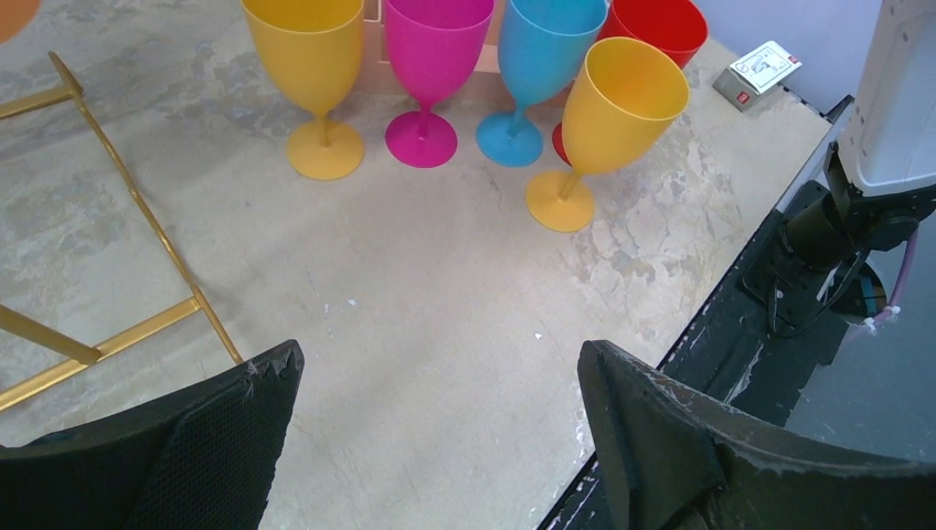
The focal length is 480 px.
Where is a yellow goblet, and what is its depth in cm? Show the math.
Position in the image: (628, 96)
Opposite edges: (528, 208), (659, 51)
Span in the image = sqrt((659 - 528)^2 + (208 - 51)^2) = 204 px
Real span ≈ 18.2 cm
Depth = focal length * real span / span in the image = 480 * 18.2 / 204 = 42.8 cm
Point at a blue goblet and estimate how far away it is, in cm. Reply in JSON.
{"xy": [544, 41], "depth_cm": 36.0}
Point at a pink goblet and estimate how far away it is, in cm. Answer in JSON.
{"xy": [437, 30], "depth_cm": 33.2}
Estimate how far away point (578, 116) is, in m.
0.361
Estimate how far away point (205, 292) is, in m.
0.388
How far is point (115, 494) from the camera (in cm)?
7.1
